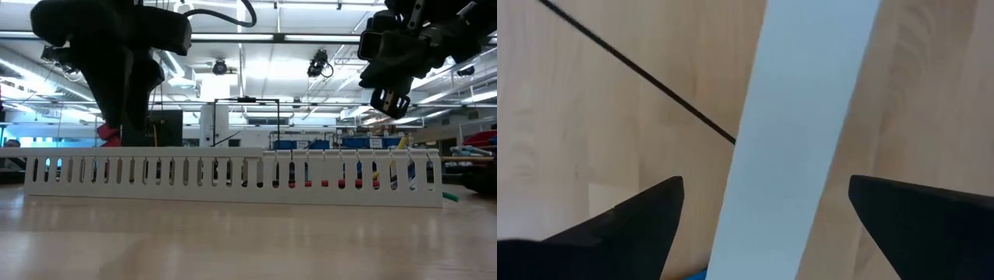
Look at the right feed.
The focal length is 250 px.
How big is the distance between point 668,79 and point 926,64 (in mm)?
168

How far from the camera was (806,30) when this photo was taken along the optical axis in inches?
4.15

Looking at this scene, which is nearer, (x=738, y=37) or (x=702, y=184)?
(x=738, y=37)

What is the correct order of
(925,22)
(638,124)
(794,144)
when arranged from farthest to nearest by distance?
1. (638,124)
2. (925,22)
3. (794,144)

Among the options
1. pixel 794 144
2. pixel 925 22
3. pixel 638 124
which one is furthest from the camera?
pixel 638 124

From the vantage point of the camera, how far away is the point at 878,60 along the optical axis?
15.8cm

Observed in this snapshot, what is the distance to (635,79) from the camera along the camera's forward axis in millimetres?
176

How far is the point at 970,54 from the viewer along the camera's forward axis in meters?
0.152

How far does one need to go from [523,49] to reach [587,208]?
12.5 centimetres

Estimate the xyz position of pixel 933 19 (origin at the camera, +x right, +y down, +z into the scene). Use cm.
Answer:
(11.2, -7.4, 15.0)

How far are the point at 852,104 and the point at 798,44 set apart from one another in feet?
0.255

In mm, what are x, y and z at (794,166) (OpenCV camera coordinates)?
(21, 11, 113)

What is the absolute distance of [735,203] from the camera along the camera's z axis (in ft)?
0.387

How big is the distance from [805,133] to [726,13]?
9.8cm

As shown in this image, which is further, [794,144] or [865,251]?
[865,251]

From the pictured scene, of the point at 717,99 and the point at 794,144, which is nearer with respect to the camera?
the point at 794,144

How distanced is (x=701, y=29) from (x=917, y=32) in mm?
134

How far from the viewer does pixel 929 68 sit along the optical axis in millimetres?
156

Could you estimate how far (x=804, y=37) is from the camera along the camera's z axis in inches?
4.16

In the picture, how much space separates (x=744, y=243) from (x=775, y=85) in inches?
2.97

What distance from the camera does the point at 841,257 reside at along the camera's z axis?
188 mm

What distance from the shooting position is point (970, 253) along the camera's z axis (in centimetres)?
5.4

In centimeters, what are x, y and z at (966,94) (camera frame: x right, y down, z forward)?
(13.8, -3.0, 15.7)
